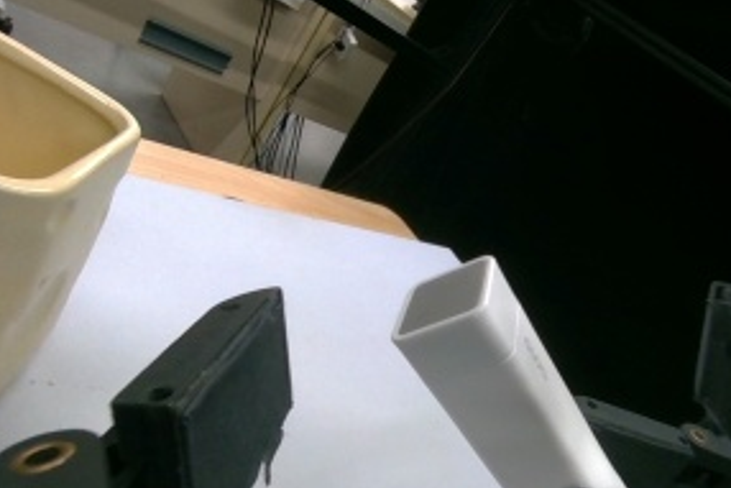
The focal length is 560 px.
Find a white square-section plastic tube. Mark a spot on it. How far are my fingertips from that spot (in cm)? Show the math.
Where the fingertips would meet: pixel (484, 322), depth: about 11.4 cm
White square-section plastic tube: pixel (466, 338), depth: about 10.3 cm
Ahead = object depth - fingertip depth = 10.3 - 11.4 = -1.1 cm
Right of the fingertips: about -0.4 cm
Down from the fingertips: about 0.2 cm
Straight-line distance = sqrt(ahead^2 + right^2 + down^2) = sqrt((-1.1)^2 + (-0.4)^2 + 0.2^2) = 1.2 cm
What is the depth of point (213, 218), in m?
0.393
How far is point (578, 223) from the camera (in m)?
1.389
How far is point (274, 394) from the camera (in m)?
0.092
